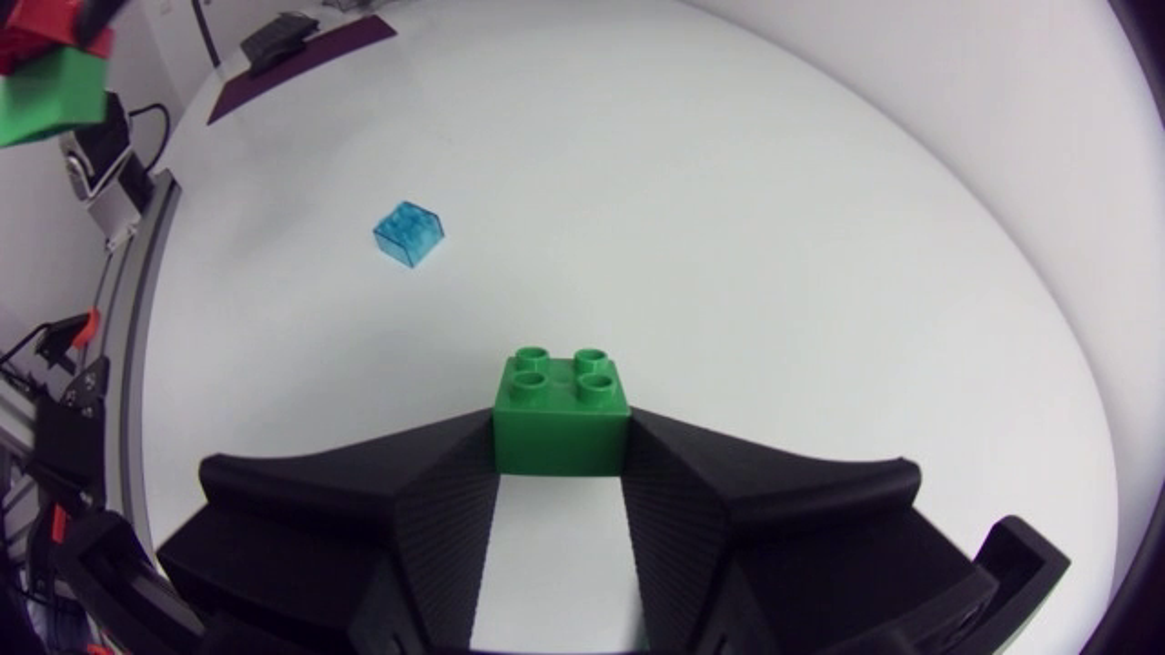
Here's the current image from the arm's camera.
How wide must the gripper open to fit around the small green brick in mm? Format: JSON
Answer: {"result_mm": 33}
